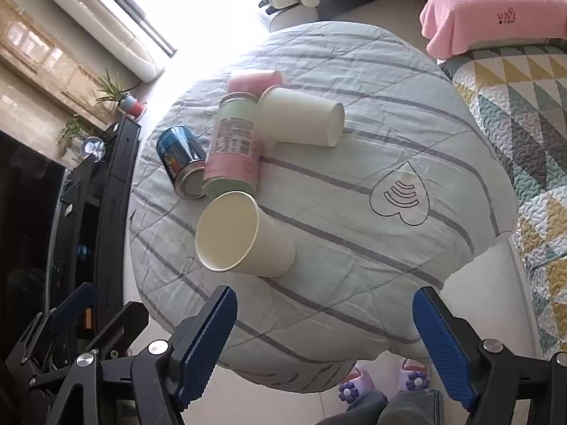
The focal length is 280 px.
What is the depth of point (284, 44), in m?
0.42
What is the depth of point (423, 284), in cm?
24.6
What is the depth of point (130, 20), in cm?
151.5
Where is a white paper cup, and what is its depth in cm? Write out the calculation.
Position in the image: (236, 238)
Endpoints: (242, 273), (250, 195)
Span in the image = √((250 − 242)² + (273 − 195)²) = 78 px
Actual span ≈ 6.5 cm
Distance = focal length × actual span ÷ span in the image = 280 × 6.5 ÷ 78 = 23.3 cm
